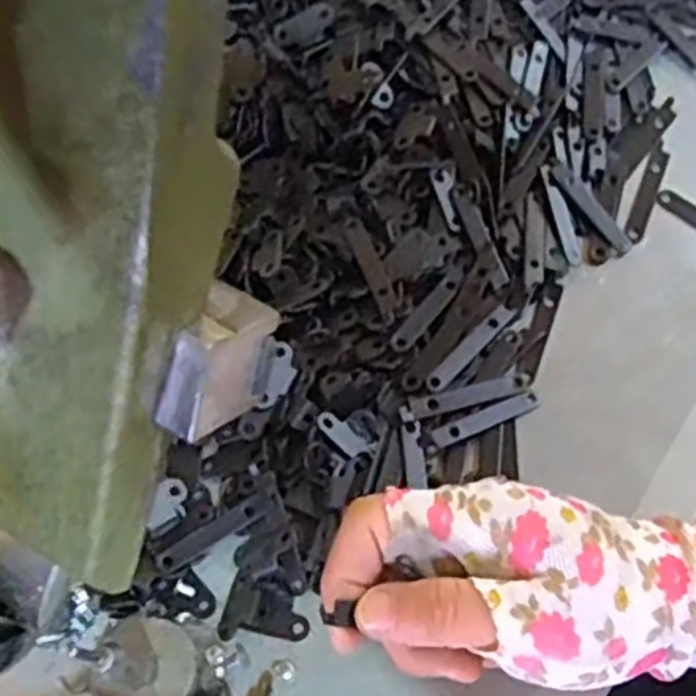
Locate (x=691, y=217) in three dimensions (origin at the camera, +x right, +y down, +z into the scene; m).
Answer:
(0.153, -0.057, 0.385)

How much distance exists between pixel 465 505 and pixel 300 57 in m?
0.247

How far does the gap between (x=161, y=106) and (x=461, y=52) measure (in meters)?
0.321

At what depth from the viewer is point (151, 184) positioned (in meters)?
0.128

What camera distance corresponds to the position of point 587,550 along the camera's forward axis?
0.252 m

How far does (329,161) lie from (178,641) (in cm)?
21.4

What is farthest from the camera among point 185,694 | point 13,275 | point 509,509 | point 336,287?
point 336,287

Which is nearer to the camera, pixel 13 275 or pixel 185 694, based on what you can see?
pixel 13 275

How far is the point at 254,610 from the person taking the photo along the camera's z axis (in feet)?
1.069

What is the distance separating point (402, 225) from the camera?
0.384 m

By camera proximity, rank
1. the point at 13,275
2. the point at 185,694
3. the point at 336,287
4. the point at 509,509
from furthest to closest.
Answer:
the point at 336,287, the point at 185,694, the point at 509,509, the point at 13,275

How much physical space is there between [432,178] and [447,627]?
0.694 feet

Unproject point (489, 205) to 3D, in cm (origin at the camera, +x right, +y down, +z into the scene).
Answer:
(6.3, -6.0, 38.9)

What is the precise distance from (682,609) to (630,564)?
23 mm

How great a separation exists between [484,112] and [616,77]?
6.8 cm

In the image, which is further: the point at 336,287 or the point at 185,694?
the point at 336,287

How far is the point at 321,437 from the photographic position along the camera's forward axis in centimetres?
34.3

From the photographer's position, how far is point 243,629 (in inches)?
12.98

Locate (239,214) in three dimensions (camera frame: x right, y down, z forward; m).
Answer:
(-0.046, -0.056, 0.406)

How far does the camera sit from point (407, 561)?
26.8 cm

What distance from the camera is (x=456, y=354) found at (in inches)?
14.21

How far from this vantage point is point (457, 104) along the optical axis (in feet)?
1.335
